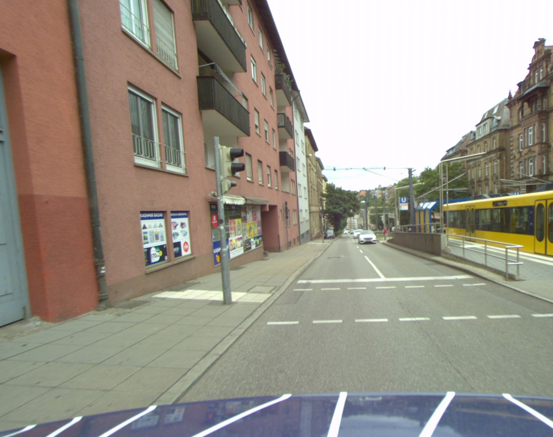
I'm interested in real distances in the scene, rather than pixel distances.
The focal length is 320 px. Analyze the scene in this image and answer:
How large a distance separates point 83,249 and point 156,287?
7.33 ft

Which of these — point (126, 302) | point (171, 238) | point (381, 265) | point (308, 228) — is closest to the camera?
point (126, 302)

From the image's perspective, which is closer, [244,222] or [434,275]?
[434,275]

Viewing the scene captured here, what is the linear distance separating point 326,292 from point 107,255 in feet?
16.0

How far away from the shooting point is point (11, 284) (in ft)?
17.6

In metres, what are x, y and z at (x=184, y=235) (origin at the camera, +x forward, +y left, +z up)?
(9.75, 2.44, -0.49)

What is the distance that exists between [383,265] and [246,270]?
234 inches

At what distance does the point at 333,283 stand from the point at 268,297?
2686 mm

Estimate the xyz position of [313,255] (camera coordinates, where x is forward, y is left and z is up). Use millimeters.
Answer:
(20223, -2506, -2373)

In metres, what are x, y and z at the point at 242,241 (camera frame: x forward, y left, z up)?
(14.40, 1.28, -1.01)

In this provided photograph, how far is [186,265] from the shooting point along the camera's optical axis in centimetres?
949

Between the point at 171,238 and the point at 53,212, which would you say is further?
the point at 171,238

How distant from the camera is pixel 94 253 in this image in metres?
6.24

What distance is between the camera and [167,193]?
29.2 ft

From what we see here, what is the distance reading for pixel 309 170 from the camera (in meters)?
44.9

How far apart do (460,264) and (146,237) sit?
10.2 meters

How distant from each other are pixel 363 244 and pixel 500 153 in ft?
96.4

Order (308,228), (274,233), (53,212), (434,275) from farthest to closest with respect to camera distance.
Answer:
1. (308,228)
2. (274,233)
3. (434,275)
4. (53,212)

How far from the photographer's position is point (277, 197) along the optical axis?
2216cm

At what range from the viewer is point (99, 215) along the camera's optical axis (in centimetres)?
664

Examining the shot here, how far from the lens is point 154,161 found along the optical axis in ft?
28.4

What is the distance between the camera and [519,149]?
3725 centimetres

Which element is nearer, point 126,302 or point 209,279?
point 126,302
